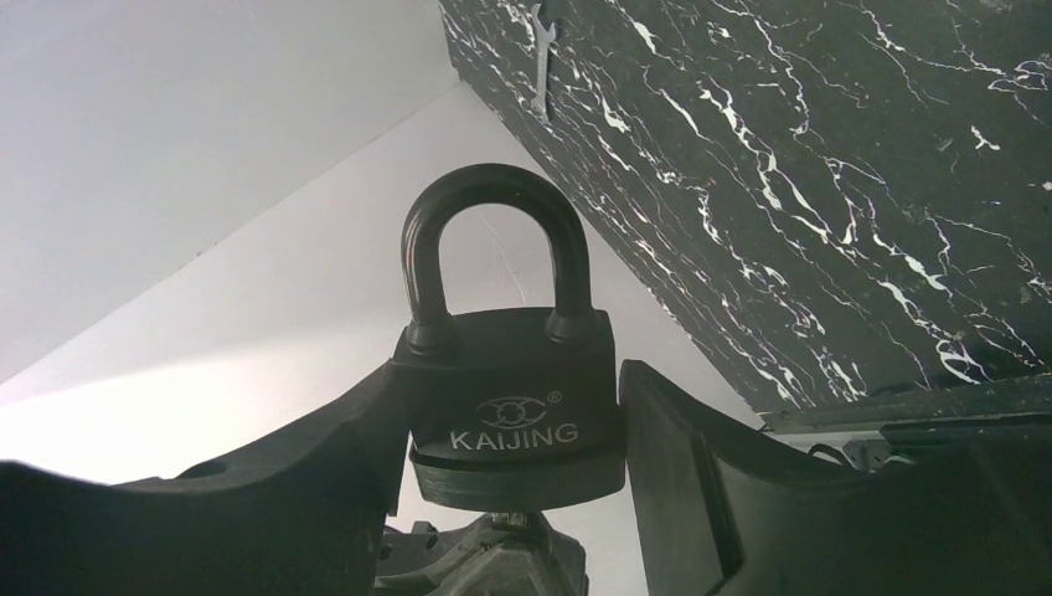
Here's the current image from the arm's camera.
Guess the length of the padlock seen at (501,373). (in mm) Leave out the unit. 87
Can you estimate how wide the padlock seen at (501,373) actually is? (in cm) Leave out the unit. 5.6
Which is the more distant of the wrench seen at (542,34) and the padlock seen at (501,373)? wrench
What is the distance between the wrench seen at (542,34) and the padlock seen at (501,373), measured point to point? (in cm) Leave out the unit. 51.0
